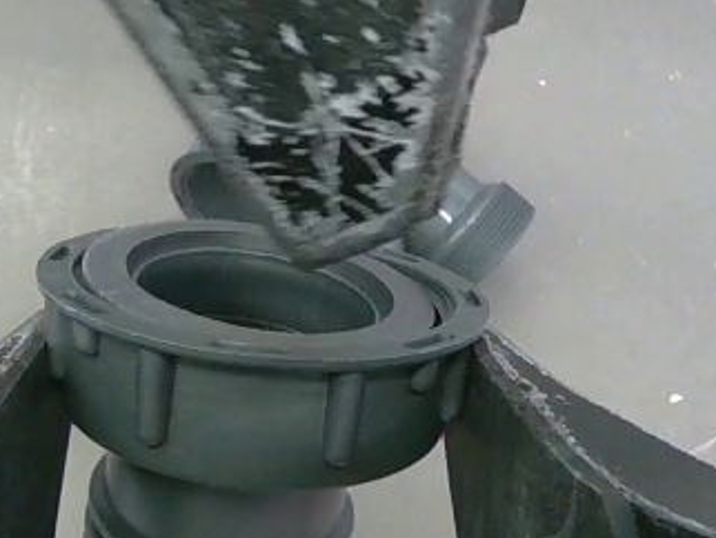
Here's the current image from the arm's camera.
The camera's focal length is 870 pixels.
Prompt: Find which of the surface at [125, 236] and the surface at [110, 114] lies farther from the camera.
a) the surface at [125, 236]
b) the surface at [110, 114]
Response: b)

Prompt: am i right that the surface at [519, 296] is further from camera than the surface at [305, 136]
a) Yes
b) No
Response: a)

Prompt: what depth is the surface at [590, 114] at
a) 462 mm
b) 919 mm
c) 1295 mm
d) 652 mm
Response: a)

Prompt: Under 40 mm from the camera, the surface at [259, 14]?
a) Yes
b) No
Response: b)

